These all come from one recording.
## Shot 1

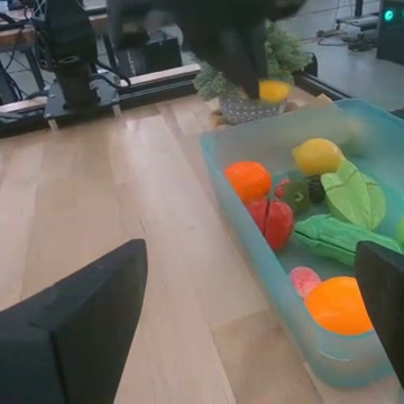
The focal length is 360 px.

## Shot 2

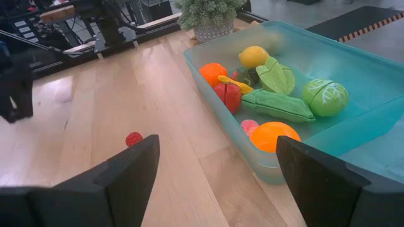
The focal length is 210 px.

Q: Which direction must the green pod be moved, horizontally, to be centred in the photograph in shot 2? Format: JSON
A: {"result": "left"}
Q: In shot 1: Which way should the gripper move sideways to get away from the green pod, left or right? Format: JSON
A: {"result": "left"}
